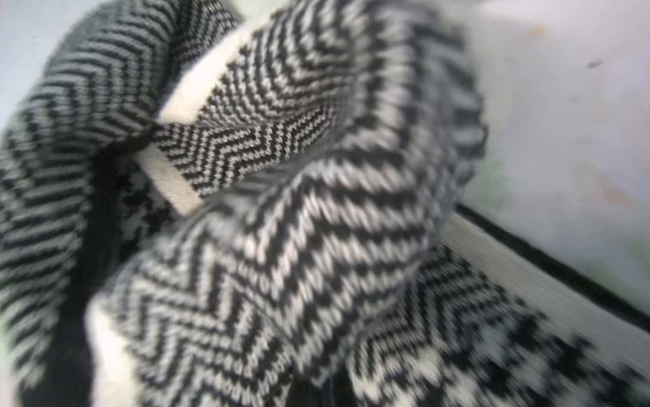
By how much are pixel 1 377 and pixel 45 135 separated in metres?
0.211

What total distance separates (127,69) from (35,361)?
129 mm

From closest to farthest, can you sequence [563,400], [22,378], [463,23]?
[22,378] < [563,400] < [463,23]

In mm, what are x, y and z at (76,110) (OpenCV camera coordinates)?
(-118, -41, 131)

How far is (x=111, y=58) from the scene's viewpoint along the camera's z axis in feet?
0.439

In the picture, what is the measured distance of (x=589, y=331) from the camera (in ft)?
0.469

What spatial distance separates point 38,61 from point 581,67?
1.356 ft

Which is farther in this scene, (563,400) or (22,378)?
(563,400)

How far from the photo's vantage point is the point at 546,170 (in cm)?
15.7

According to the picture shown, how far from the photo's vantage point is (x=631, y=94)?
153mm

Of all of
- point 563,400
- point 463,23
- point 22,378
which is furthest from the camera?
point 463,23

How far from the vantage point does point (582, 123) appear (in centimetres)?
15.6

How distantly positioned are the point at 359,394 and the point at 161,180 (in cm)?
15.5

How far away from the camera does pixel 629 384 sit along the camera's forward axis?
0.139 m

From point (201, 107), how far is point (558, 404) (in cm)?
21.9

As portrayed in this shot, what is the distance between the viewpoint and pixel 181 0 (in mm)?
167

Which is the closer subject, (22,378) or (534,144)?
(22,378)

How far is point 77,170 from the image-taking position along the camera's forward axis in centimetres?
14.0

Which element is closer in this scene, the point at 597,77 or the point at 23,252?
the point at 23,252

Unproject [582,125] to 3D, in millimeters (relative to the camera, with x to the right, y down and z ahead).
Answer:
(132, -38, 156)

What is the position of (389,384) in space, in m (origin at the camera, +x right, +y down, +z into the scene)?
(0.032, 0.085, 0.154)

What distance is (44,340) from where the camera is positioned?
0.127m

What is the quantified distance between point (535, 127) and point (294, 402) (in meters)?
0.170
